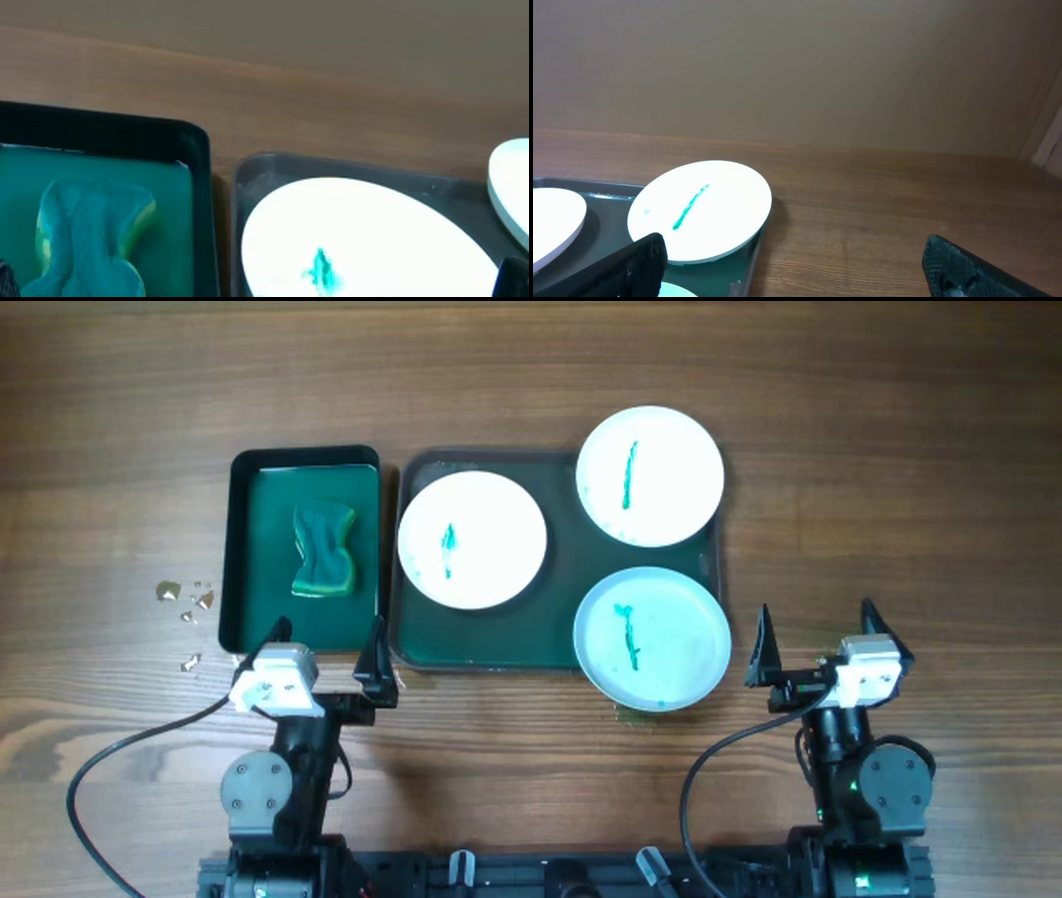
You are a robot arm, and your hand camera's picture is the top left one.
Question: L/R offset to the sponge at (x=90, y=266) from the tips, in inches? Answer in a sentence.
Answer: The left/right gap between the gripper fingers and the sponge at (x=90, y=266) measures 3.6 inches left.

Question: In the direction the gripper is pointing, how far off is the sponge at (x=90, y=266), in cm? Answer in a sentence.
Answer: Along the gripper's pointing direction, the sponge at (x=90, y=266) lies ahead of the fingertips by 13.0 centimetres.

